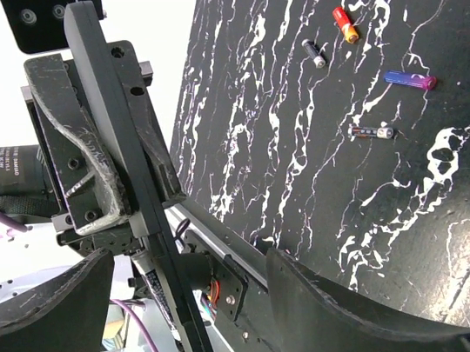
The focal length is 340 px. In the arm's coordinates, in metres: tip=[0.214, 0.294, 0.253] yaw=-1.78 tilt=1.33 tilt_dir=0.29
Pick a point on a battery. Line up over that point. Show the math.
Battery: pixel (386, 132)
Going straight down, the gripper lands at: (190, 256)
Error right in the image: about -0.047 m (measured in the arm's xy plane; from this camera angle, the point appears right of the landing spot)
Error up in the image: about 0.113 m
Image right, in the arm's axes = (cos(yaw), sin(yaw)) = (cos(-1.78), sin(-1.78)) = (-0.208, -0.978)
Image up, in the arm's axes = (-sin(yaw), cos(yaw)) = (0.978, -0.208)
Move = error right * image right + error up * image up = -0.047 * (-0.208, -0.978) + 0.113 * (0.978, -0.208) = (0.120, 0.022) m
Target = tip + move = (0.214, 0.294) + (0.120, 0.022) = (0.334, 0.316) m
Distance to move = sqrt(0.120^2 + 0.022^2) = 0.122 m
Lined up before the move (within 0.02 m)? 0.122 >= 0.02, so no
